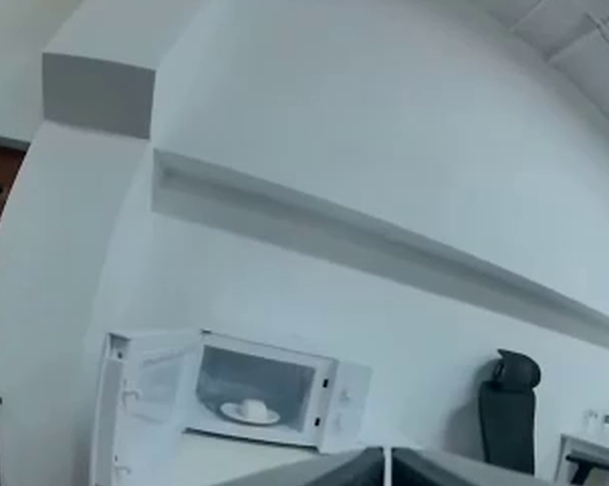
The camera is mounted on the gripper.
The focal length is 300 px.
(1) At what distance from the camera does the point at (x=386, y=216) appear?
(A) 983 millimetres (B) 448 millimetres
Solution: A
(2) please estimate depth for the point at (x=523, y=218)
(A) 1085 millimetres (B) 1727 millimetres
Solution: A
(3) Need depth of the point at (x=222, y=251) from the camera.
(A) 2702 millimetres (B) 1684 millimetres (C) 1050 millimetres
Solution: C
(4) distance camera the point at (x=450, y=279)
(A) 271 millimetres (B) 2339 millimetres (C) 1140 millimetres (D) 556 millimetres
Solution: C
(5) What is the depth value of the point at (x=376, y=186)?
(A) 1800 millimetres (B) 1001 millimetres
Solution: B
(6) How much further away from here is the point at (x=603, y=75) than the point at (x=434, y=295)?
(A) 214 millimetres (B) 118 millimetres
Solution: A
(7) how far between the point at (x=450, y=279) and the point at (x=222, y=251)
(A) 877 millimetres (B) 1246 millimetres (C) 2513 millimetres (D) 1769 millimetres
Solution: A
